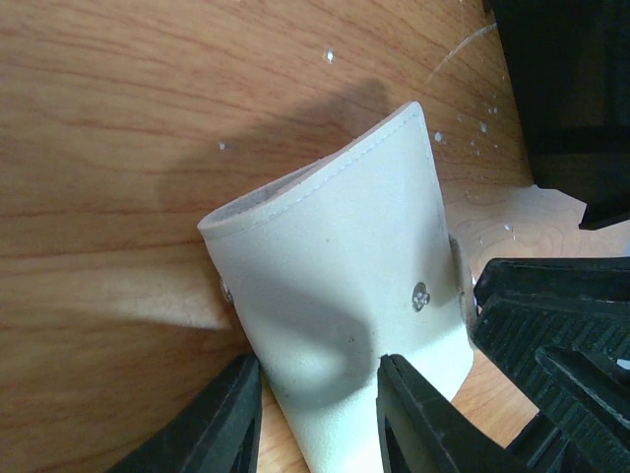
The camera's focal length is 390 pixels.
The range from the camera to the spot at pixel x=121, y=203 is 2.8 inches.
In camera coordinates, the spot at pixel x=320, y=108 has a depth of 4.1 inches.
Between the spot at pixel x=473, y=118 and the spot at pixel x=86, y=80, the one closer to the camera is the spot at pixel x=86, y=80.
Looking at the spot at pixel x=233, y=393 and the spot at pixel x=385, y=194, what sits nearer the lens is the spot at pixel x=233, y=393.
The 3D distance between the spot at pixel x=473, y=118 and the spot at pixel x=121, y=203 comes to 5.9 inches.
From the lens, the spot at pixel x=271, y=189 is about 3.5 inches away.
